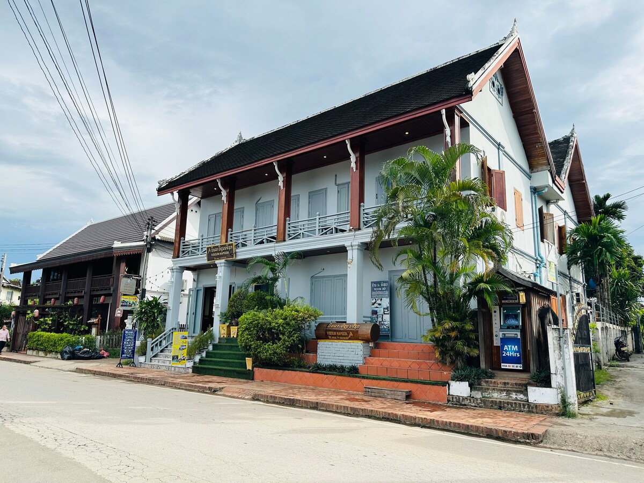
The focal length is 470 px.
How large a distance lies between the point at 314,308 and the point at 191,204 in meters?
14.4

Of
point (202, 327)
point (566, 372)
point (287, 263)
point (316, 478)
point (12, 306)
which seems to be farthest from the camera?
point (12, 306)

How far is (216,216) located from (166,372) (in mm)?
7824

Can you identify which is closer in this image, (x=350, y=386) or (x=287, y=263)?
(x=350, y=386)

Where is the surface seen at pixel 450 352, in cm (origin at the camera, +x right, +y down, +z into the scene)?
(296, 256, 1074)

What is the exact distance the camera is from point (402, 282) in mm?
11117

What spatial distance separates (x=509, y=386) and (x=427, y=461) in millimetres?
4919

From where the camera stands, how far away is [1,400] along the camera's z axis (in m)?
9.24

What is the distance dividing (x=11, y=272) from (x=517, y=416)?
35.3 meters

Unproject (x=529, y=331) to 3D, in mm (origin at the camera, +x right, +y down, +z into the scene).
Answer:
(4646, 2008, 10430)

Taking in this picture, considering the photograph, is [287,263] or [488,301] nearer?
[488,301]

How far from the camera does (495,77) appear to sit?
16.4 meters

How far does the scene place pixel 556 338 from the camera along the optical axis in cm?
938

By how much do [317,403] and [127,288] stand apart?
15.6m

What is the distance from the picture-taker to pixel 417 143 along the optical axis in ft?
49.9

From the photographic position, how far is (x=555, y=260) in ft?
65.8

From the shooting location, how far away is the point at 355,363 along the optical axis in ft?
41.9

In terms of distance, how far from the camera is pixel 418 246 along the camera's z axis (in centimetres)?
1153

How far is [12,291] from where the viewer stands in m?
55.1

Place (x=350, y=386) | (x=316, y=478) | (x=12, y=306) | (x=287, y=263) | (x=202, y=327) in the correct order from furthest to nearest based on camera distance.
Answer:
(x=12, y=306) → (x=202, y=327) → (x=287, y=263) → (x=350, y=386) → (x=316, y=478)

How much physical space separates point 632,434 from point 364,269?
920cm

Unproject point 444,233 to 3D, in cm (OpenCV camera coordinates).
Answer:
(282, -19, 1073)
